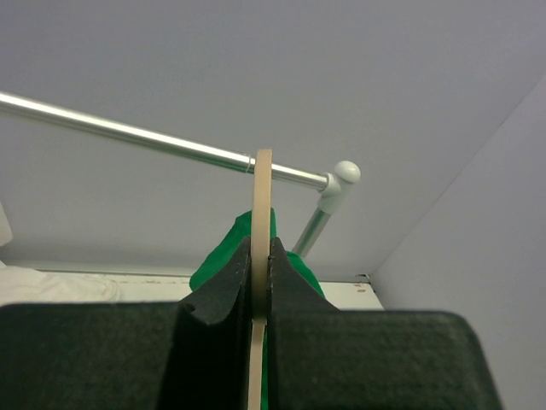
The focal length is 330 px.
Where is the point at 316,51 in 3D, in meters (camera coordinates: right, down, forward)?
(0.058, -0.238, 0.506)

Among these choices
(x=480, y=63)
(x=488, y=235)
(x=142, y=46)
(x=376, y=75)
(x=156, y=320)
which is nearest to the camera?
(x=156, y=320)

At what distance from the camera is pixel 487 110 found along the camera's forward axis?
702 mm

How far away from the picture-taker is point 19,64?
1.339ft

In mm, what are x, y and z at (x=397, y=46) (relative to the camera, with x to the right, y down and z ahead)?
(196, -264, 541)

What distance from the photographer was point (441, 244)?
83.8cm

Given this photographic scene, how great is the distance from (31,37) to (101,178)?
22.0 cm

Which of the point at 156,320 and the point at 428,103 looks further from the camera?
the point at 428,103

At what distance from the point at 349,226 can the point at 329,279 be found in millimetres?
190

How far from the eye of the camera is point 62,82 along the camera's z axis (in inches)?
17.11

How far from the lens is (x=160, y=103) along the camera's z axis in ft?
1.612

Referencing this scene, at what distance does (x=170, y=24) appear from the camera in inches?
16.75

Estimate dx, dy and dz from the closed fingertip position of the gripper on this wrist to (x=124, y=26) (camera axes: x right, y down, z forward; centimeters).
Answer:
(-18.4, -25.1, 26.4)

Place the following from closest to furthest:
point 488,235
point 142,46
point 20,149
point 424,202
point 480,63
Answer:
point 142,46
point 20,149
point 480,63
point 488,235
point 424,202

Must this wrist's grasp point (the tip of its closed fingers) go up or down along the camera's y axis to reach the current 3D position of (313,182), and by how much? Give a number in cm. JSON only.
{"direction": "up", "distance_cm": 5.2}

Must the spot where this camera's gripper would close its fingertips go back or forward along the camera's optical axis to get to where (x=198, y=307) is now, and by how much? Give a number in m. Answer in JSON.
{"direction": "back", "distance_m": 0.067}

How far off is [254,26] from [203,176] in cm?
26.5

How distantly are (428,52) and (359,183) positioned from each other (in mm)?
281

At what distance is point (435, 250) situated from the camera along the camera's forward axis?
850 millimetres

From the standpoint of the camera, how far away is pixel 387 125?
2.124 ft

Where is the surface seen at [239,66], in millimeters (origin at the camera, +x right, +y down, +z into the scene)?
(-58, -208, 487)

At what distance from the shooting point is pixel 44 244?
602mm

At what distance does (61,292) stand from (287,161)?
1.485 feet

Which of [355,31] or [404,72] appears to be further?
[404,72]

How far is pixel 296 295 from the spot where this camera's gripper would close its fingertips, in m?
0.059

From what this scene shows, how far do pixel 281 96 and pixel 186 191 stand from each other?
244mm

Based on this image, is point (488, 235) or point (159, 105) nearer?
point (159, 105)
